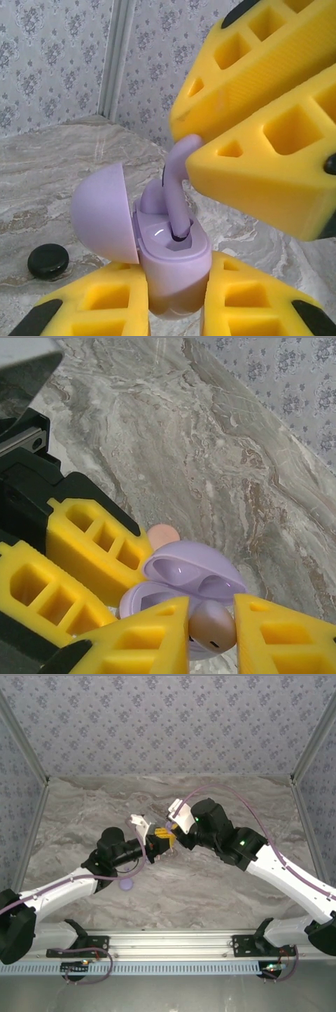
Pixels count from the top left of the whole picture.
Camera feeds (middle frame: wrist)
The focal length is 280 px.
Q1. Describe the move, relative to the hand, that would put the fingertips at the lavender earbud @ 213,629. Tell me briefly.
A1. The fingertips need to go 0 mm to the right, 1 mm down and 8 mm back.

Q2. Moving forward 550 mm along where it's aimed, does the hand stay short of the pale pink disc @ 164,535? Yes or no?
A2. no

Q3. In this picture, the pale pink disc @ 164,535 is left of the gripper or right? Tell me briefly.
A3. Left, as far as I can tell.

